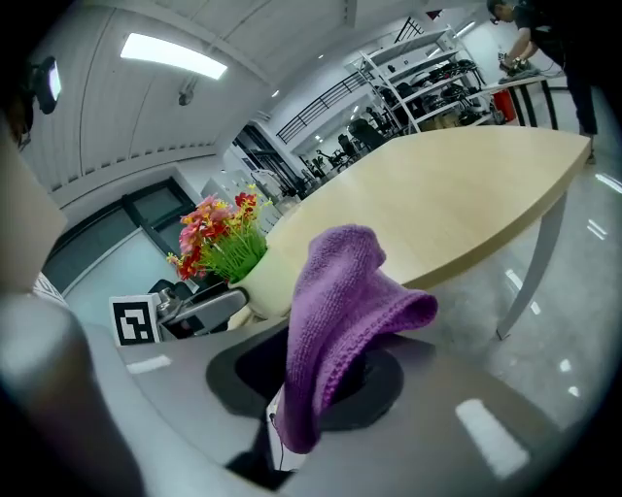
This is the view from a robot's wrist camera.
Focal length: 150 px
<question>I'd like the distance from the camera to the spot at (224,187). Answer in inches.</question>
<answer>76.6 inches or so.</answer>
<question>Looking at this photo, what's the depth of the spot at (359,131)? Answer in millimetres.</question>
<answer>Depth: 1662 millimetres.</answer>
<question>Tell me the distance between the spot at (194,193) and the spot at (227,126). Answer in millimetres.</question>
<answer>1656 millimetres</answer>
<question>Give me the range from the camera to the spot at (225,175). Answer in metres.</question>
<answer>2.093 metres or so.</answer>
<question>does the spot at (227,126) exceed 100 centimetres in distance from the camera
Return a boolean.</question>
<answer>True</answer>
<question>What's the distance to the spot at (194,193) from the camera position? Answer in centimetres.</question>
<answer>That's 199.4 centimetres.</answer>
